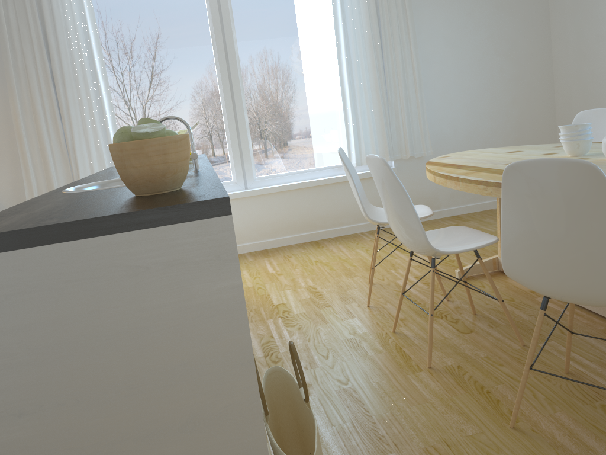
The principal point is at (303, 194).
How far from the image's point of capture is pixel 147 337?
110 centimetres

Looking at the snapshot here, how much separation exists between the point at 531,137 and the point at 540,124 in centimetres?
16

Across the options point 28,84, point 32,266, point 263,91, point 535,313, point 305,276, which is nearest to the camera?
point 32,266

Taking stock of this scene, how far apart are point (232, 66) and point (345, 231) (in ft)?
5.79

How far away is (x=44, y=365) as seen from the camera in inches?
42.0

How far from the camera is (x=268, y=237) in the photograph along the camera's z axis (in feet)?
15.2

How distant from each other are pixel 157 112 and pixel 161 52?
502mm

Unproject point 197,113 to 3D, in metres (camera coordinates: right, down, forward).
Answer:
(-0.90, -0.69, 4.49)

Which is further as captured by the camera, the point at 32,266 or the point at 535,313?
the point at 535,313

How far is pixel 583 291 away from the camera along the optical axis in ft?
4.90

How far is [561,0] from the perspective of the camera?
15.6 feet

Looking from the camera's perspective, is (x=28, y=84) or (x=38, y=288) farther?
(x=28, y=84)

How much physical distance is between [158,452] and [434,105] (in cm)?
422

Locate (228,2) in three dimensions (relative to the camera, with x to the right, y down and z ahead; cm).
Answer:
(-63, -162, 442)

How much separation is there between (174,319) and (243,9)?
384 cm

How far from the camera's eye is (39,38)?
13.2ft

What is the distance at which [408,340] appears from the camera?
2467mm

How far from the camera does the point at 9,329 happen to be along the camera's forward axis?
1046 mm

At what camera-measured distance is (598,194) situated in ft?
4.43

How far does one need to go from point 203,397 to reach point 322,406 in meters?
0.98

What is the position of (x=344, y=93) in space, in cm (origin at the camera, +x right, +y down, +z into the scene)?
(36, -88, 461)

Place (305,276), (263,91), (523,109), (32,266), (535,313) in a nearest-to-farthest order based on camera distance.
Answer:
(32,266), (535,313), (305,276), (263,91), (523,109)

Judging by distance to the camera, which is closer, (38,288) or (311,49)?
(38,288)
